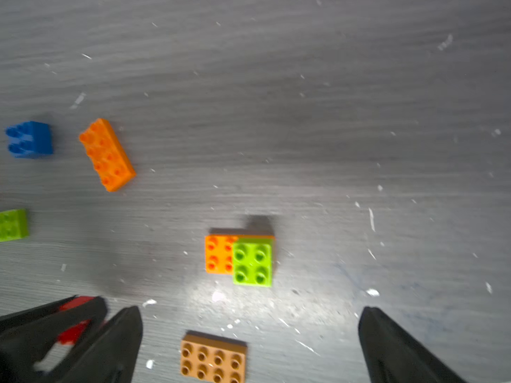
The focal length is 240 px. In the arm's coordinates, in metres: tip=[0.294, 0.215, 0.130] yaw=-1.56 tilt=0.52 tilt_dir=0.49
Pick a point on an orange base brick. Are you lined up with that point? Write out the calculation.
Orange base brick: pixel (218, 254)
Going straight down, the gripper lands at: (293, 244)
Error right in the image ≈ -0.066 m
Error up in the image ≈ -0.009 m
Image right, in the arm's axes = (cos(yaw), sin(yaw)) = (cos(-1.56), sin(-1.56)) = (0.011, -1.000)
Image up, in the arm's axes = (-sin(yaw), cos(yaw)) = (1.000, 0.011)
Move = error right · image right + error up · image up = -0.066 · (0.011, -1.000) + (-0.009) · (1.000, 0.011) = (-0.010, 0.066) m
Goal = tip + move = (0.294, 0.215) + (-0.010, 0.066) = (0.284, 0.281) m
Length of the move = √((-0.010)² + 0.066²) = 0.067 m
Lined up (within 0.02 m)? 0.067 ≥ 0.02, so no
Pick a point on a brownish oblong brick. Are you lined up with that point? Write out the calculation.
Brownish oblong brick: pixel (213, 360)
Going straight down, the gripper lands at: (293, 244)
Error right in the image ≈ -0.071 m
Error up in the image ≈ -0.101 m
Image right, in the arm's axes = (cos(yaw), sin(yaw)) = (cos(-1.56), sin(-1.56)) = (0.011, -1.000)
Image up, in the arm's axes = (-sin(yaw), cos(yaw)) = (1.000, 0.011)
Move = error right · image right + error up · image up = -0.071 · (0.011, -1.000) + (-0.101) · (1.000, 0.011) = (-0.102, 0.070) m
Goal = tip + move = (0.294, 0.215) + (-0.102, 0.070) = (0.192, 0.285) m
Length of the move = √((-0.102)² + 0.070²) = 0.124 m
Lined up (within 0.02 m)? 0.124 ≥ 0.02, so no
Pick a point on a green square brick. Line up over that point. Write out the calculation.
Green square brick: pixel (253, 261)
Going straight down, the gripper lands at: (293, 244)
Error right in the image ≈ -0.028 m
Error up in the image ≈ -0.007 m
Image right, in the arm's axes = (cos(yaw), sin(yaw)) = (cos(-1.56), sin(-1.56)) = (0.011, -1.000)
Image up, in the arm's axes = (-sin(yaw), cos(yaw)) = (1.000, 0.011)
Move = error right · image right + error up · image up = -0.028 · (0.011, -1.000) + (-0.007) · (1.000, 0.011) = (-0.007, 0.028) m
Goal = tip + move = (0.294, 0.215) + (-0.007, 0.028) = (0.287, 0.243) m
Length of the move = √((-0.007)² + 0.028²) = 0.029 m
Lined up before the move (within 0.02 m)? 0.029 ≥ 0.02, so no
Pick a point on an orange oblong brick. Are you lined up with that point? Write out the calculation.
Orange oblong brick: pixel (107, 154)
Going straight down, the gripper lands at: (293, 244)
Error right in the image ≈ -0.180 m
Error up in the image ≈ 0.076 m
Image right, in the arm's axes = (cos(yaw), sin(yaw)) = (cos(-1.56), sin(-1.56)) = (0.011, -1.000)
Image up, in the arm's axes = (-sin(yaw), cos(yaw)) = (1.000, 0.011)
Move = error right · image right + error up · image up = -0.180 · (0.011, -1.000) + 0.076 · (1.000, 0.011) = (0.074, 0.181) m
Goal = tip + move = (0.294, 0.215) + (0.074, 0.181) = (0.368, 0.396) m
Length of the move = √(0.074² + 0.181²) = 0.196 m
Lined up (within 0.02 m)? 0.196 ≥ 0.02, so no
